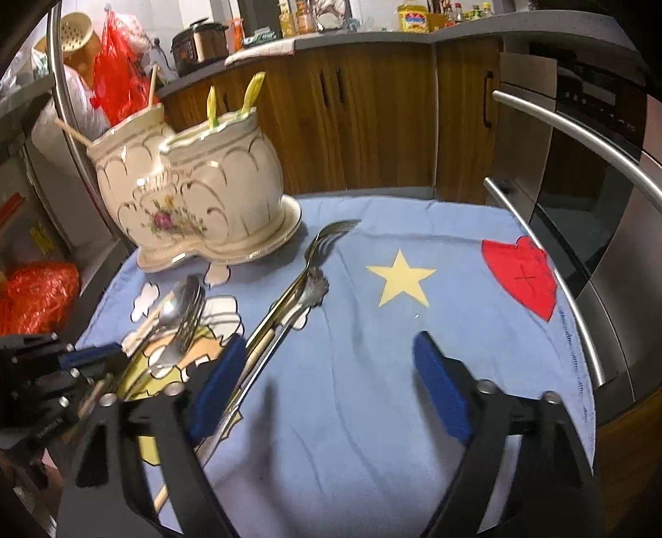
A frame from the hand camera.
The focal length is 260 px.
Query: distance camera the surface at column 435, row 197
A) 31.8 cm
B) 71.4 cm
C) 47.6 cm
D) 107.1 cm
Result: D) 107.1 cm
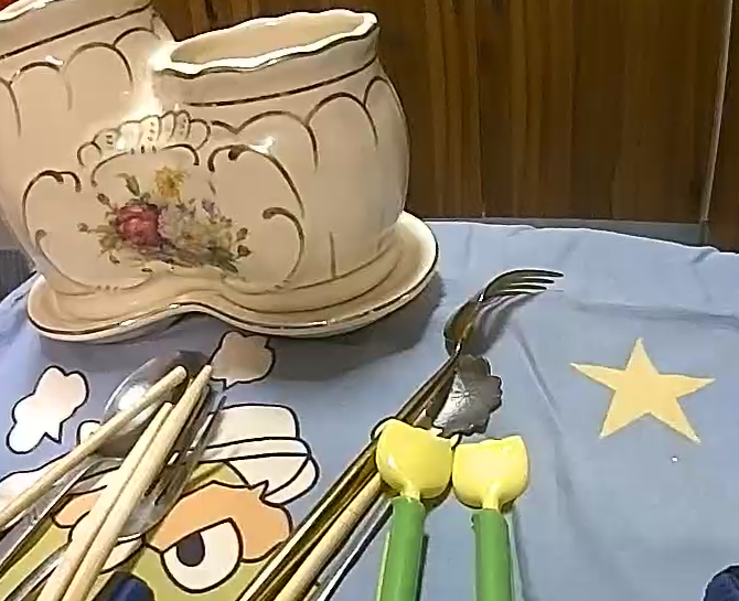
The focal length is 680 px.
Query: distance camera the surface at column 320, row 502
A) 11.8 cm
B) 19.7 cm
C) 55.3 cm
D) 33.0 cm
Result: B) 19.7 cm
